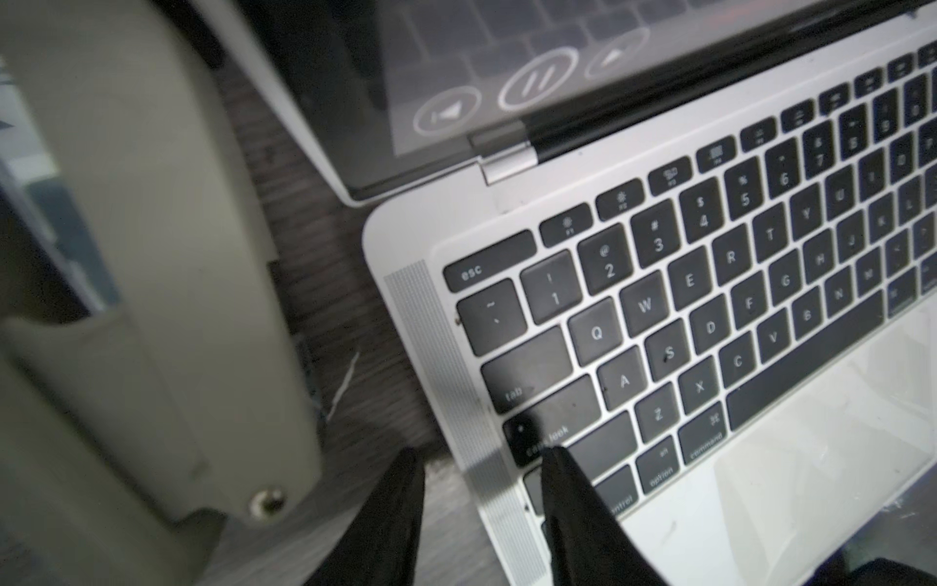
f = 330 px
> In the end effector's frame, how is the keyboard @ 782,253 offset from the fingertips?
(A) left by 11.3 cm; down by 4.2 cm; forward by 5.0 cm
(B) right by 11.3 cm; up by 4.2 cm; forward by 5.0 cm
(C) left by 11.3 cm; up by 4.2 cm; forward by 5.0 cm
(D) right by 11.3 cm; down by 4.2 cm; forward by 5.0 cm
B
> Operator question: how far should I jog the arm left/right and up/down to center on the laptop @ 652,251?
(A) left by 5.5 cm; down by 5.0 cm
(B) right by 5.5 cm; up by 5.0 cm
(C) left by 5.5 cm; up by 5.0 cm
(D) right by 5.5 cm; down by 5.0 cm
B
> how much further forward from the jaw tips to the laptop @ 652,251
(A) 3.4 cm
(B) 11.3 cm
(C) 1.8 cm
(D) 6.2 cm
A
